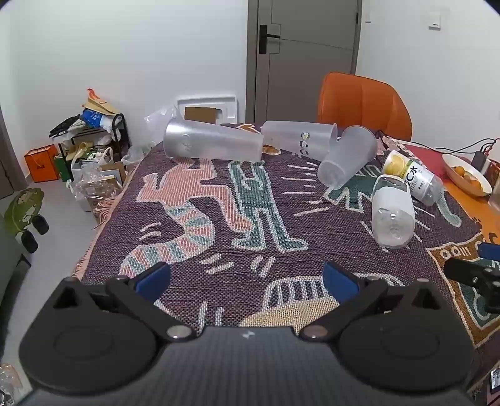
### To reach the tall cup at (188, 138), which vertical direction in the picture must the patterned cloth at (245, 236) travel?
up

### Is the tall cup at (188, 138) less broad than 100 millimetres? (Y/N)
Y

